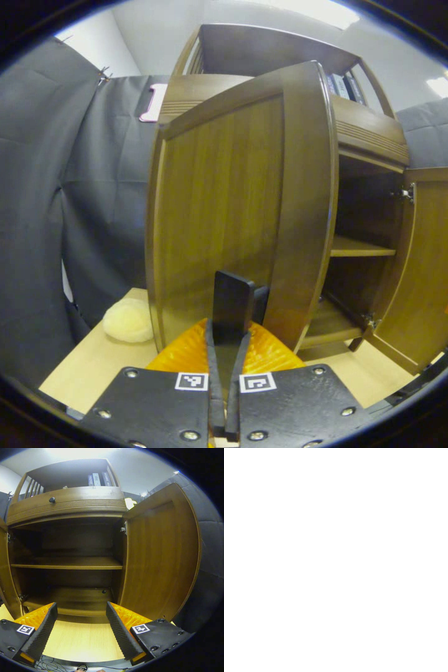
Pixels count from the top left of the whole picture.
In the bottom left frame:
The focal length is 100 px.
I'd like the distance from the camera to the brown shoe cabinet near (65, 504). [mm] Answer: It's roughly 298 mm from the lens.
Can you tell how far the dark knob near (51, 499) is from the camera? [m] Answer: It's roughly 0.267 m from the lens.
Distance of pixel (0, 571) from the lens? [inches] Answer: Its depth is about 8.5 in.
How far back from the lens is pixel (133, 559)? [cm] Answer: Somewhere near 30.5 cm.
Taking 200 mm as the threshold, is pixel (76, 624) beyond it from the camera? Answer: yes
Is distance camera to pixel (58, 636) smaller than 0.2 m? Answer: no
